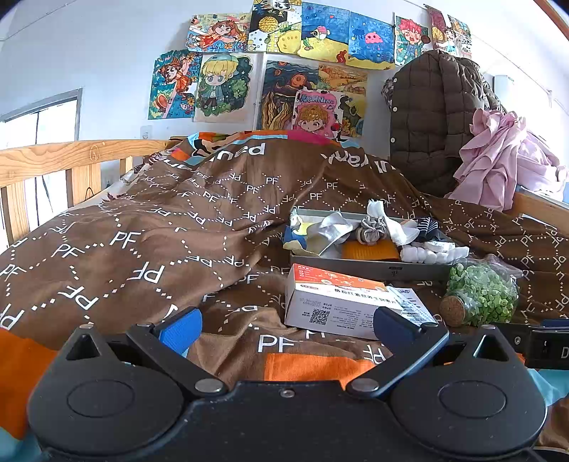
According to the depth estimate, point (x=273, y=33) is 1.02 metres from the camera.
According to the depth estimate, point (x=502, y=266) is 0.34 metres from the camera.
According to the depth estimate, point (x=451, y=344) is 0.08 metres from the camera.
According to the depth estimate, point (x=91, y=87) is 0.98 metres from the camera.
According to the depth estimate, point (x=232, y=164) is 0.73 metres from the camera.
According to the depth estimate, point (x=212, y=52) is 1.03 metres from the camera.
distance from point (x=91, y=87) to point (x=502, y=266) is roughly 1.84 metres
